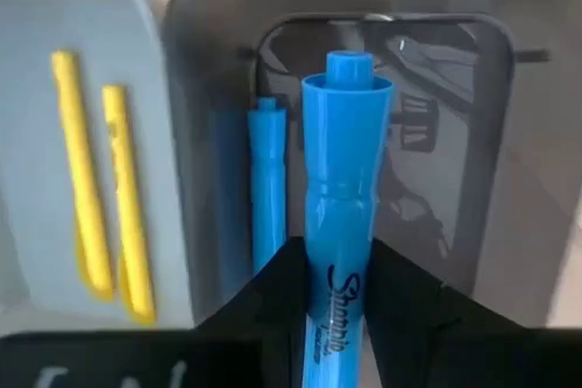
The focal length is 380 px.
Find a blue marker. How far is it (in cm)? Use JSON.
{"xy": [267, 119], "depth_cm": 16.9}
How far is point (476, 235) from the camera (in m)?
0.199
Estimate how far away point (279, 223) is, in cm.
18.6
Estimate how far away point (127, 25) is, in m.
0.174
